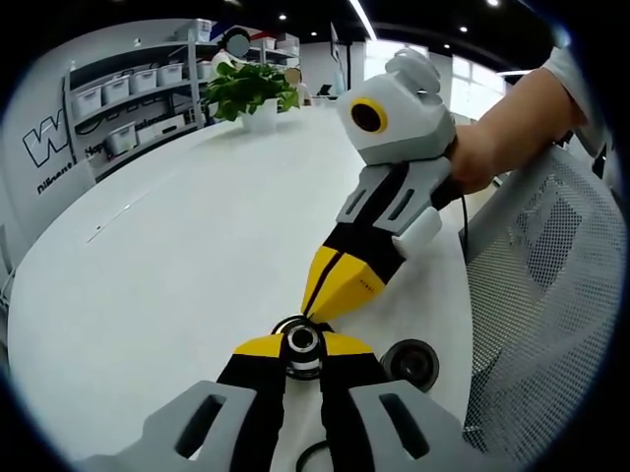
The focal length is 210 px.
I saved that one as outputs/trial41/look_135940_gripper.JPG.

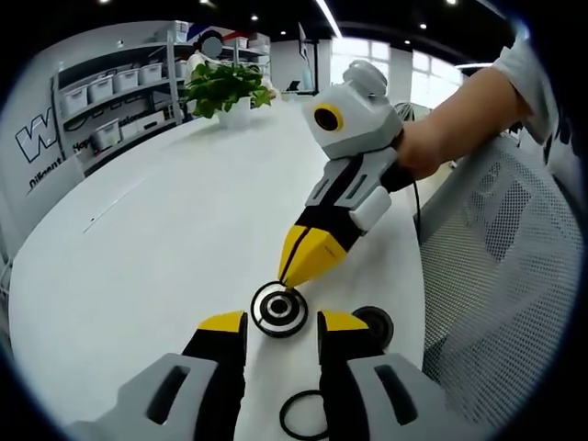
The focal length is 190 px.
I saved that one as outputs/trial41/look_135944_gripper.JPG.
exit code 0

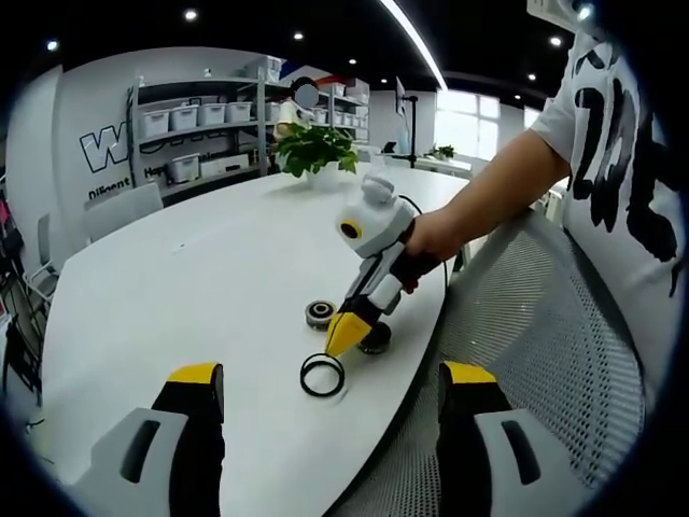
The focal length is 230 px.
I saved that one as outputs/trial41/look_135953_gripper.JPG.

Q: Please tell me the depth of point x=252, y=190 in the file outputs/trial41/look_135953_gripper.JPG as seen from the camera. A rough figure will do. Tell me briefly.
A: Depth: 102 centimetres.
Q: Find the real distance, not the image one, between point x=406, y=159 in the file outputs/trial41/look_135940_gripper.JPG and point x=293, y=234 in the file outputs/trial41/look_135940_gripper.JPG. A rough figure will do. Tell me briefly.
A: My estimate is 15 centimetres.
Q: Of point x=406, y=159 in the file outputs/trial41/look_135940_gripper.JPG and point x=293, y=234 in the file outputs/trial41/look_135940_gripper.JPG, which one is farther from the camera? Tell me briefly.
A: Point x=293, y=234 in the file outputs/trial41/look_135940_gripper.JPG is further away.
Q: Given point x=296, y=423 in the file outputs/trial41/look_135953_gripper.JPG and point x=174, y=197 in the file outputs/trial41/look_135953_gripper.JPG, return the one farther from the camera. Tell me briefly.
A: I'd go with point x=174, y=197 in the file outputs/trial41/look_135953_gripper.JPG.
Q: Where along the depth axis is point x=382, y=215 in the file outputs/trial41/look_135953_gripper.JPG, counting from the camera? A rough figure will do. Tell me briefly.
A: That's 24 centimetres.
